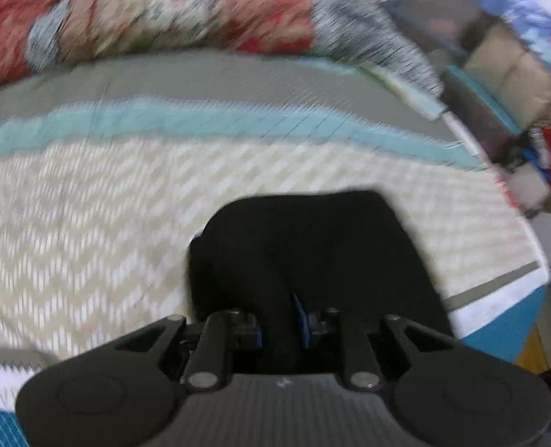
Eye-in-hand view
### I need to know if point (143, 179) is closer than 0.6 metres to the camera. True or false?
true

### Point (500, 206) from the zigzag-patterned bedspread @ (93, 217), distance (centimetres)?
It's about 75.8 centimetres.

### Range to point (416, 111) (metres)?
0.609 metres from the camera.

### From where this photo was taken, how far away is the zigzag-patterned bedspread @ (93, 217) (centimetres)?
It's 22.9 centimetres away.

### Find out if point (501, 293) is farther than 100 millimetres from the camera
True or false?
true

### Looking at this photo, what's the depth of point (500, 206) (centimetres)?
That's 49.1 centimetres.

